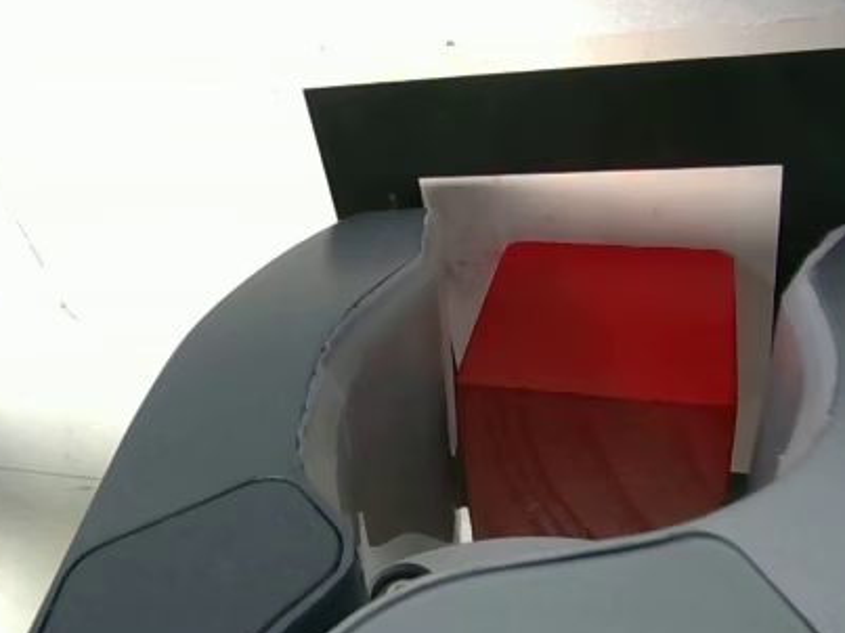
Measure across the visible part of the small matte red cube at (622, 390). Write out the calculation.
Real size ~ 4.0 cm
Edges: (458, 390), (737, 390)
Apparent size = 737 - 458 = 279 px
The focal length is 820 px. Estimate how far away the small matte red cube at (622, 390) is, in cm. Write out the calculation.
Depth = focal length * real size / apparent size = 820 * 4.0 / 279 = 11.8 cm
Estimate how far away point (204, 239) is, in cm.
17.2
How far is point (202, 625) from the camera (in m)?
0.07
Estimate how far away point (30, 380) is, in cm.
21.7
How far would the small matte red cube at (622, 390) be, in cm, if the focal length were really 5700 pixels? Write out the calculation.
Depth = focal length * real size / apparent size = 5700 * 4.0 / 279 = 81.7 cm
